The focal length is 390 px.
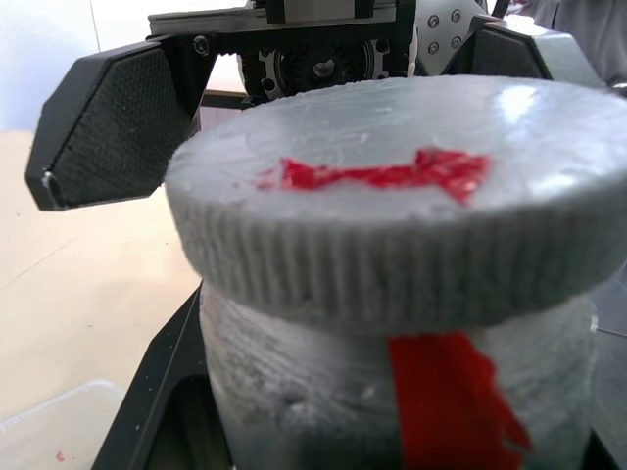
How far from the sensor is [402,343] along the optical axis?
0.05m

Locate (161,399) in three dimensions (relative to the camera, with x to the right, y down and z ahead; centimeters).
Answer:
(-2.4, 2.6, 6.0)

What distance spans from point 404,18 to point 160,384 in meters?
0.10

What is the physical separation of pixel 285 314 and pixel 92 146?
0.04 meters

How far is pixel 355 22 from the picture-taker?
105 millimetres

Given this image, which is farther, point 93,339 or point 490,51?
point 93,339

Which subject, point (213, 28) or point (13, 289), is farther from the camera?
point (13, 289)

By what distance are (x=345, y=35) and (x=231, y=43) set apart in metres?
0.03

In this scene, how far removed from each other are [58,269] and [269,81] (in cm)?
33.9

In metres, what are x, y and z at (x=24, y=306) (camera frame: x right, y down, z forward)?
(-0.235, 0.058, 0.310)

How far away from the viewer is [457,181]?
49mm

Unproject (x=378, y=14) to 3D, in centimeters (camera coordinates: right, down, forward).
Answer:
(1.7, -6.0, 10.4)

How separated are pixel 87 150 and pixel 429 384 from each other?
0.07m

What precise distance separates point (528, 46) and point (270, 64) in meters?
0.07

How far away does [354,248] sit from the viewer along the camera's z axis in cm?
4.7

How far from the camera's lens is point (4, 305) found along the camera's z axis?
1.020 feet

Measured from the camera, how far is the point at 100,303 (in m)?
0.32

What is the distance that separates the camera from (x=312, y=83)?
0.387 feet

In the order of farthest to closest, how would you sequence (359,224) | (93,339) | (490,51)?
1. (93,339)
2. (490,51)
3. (359,224)

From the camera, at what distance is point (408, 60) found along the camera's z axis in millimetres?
109

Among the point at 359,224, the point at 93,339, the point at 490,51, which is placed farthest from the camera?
the point at 93,339

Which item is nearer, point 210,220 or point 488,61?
point 210,220

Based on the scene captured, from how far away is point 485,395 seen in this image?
5.4 centimetres
